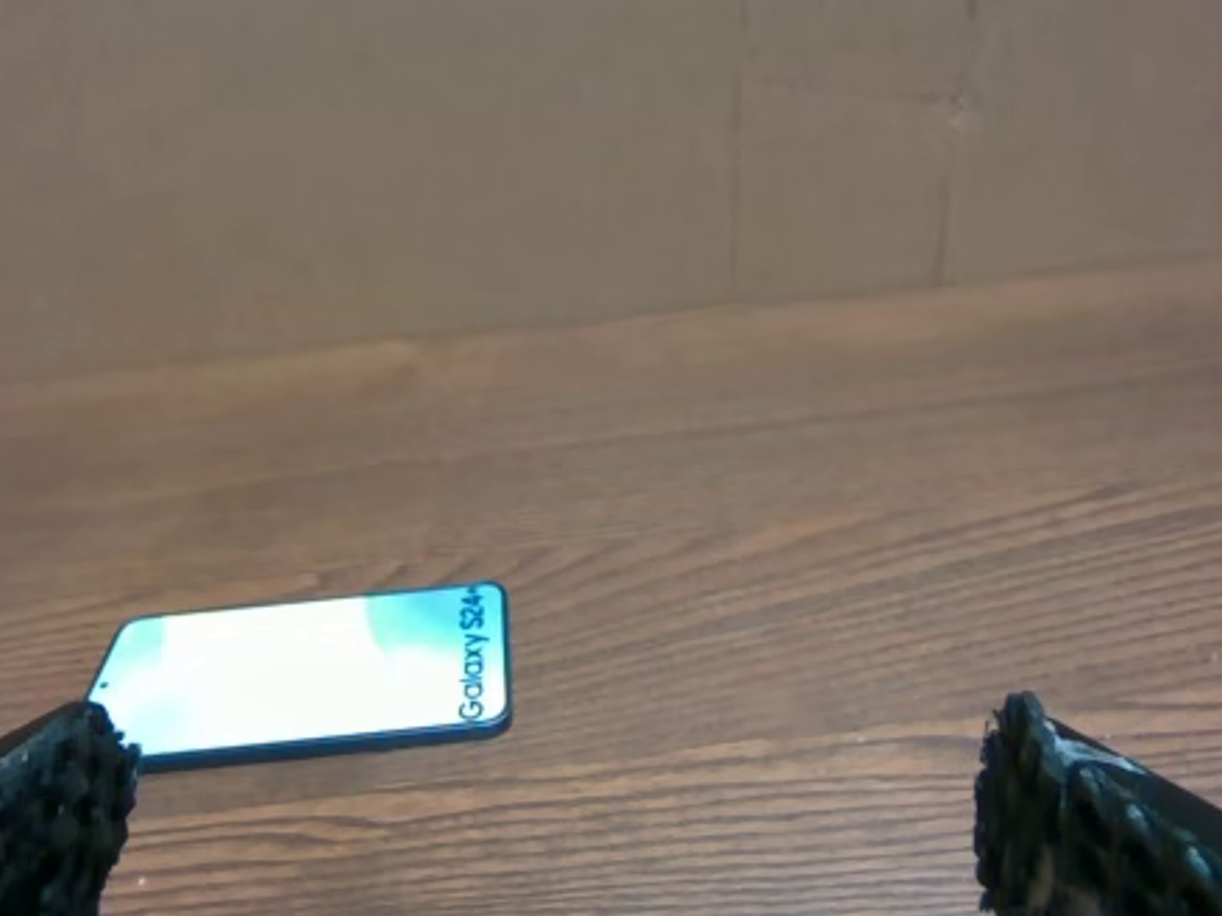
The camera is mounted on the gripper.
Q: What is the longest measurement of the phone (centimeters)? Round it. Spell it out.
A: sixteen centimetres
